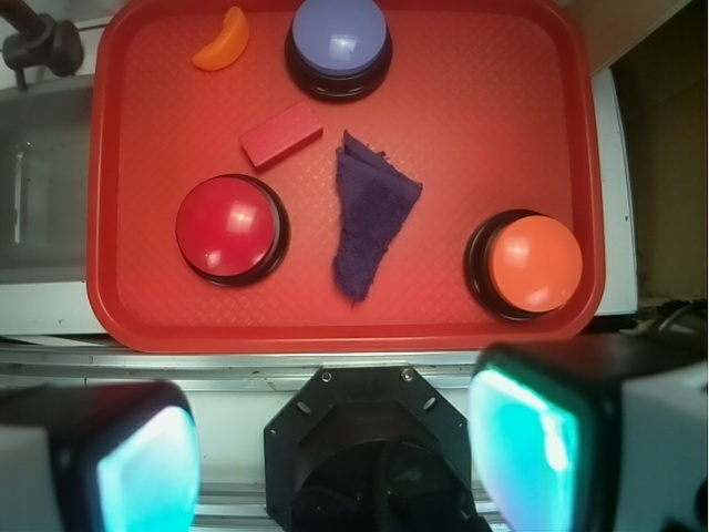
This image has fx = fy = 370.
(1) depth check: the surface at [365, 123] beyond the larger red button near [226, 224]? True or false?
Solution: True.
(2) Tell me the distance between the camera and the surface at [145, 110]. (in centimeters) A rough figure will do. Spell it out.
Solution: Twenty-nine centimetres.
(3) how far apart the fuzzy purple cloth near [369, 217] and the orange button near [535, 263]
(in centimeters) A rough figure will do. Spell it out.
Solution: Twelve centimetres.
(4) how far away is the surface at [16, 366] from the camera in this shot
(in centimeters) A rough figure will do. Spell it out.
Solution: Twenty-nine centimetres.
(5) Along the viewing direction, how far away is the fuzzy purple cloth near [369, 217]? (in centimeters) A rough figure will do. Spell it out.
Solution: Twenty-eight centimetres.
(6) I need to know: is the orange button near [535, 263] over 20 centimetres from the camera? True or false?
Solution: True.
